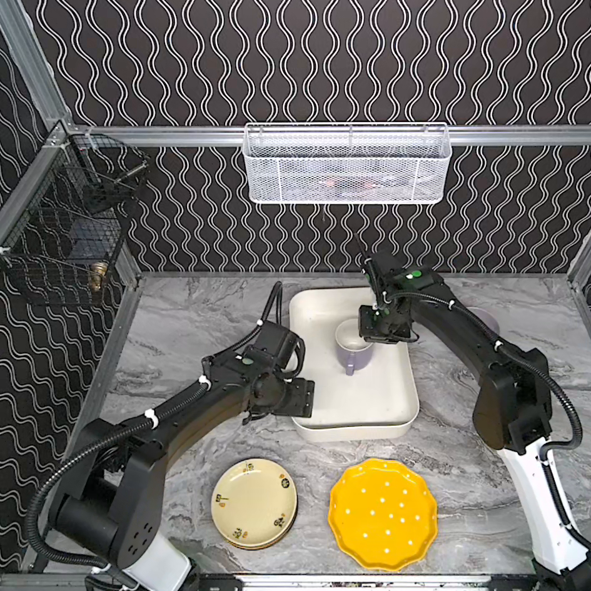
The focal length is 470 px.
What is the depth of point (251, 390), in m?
0.638
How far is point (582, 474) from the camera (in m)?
0.895
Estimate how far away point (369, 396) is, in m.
0.997
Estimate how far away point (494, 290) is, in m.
1.198
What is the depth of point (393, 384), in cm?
101.9
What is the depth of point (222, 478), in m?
0.851
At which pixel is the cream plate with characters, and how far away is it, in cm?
(251, 489), 85.5 cm
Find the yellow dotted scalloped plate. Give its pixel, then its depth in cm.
(387, 498), 85.9 cm
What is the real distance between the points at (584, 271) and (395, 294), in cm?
74.2
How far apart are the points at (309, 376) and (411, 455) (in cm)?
27.5
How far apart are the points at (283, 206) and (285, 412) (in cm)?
53.9
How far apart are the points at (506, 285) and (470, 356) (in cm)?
64.1
